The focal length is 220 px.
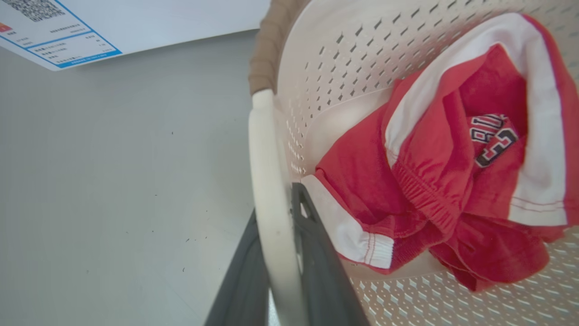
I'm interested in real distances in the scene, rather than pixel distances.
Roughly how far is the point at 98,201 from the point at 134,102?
0.370 feet

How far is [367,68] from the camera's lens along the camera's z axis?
0.560 feet

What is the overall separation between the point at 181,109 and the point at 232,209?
0.117 metres

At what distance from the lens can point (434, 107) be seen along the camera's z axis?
0.140m

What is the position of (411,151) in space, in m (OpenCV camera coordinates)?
(0.086, -0.004, 0.152)

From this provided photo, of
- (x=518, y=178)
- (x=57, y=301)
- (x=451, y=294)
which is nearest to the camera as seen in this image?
(x=518, y=178)

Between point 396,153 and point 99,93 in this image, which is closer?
point 396,153

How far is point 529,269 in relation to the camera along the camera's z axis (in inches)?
6.15

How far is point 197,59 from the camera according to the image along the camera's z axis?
228 mm

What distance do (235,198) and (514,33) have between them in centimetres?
26.1

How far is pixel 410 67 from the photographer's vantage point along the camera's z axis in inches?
7.31

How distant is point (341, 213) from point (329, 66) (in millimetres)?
102

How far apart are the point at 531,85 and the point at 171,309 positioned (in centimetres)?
37.3

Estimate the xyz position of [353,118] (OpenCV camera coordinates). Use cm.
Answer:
(6.1, -3.5, 20.5)

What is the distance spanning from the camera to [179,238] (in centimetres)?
22.8

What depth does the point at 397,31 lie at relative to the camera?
14.2cm

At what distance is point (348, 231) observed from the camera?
0.509ft

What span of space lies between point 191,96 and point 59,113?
0.151m

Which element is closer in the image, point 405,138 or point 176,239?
point 405,138

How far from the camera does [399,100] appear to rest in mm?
172

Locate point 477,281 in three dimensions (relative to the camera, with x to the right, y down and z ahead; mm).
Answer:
(156, 103, 173)

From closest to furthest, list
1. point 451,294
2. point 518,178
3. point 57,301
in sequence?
point 518,178 < point 451,294 < point 57,301

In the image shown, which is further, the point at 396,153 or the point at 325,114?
the point at 325,114
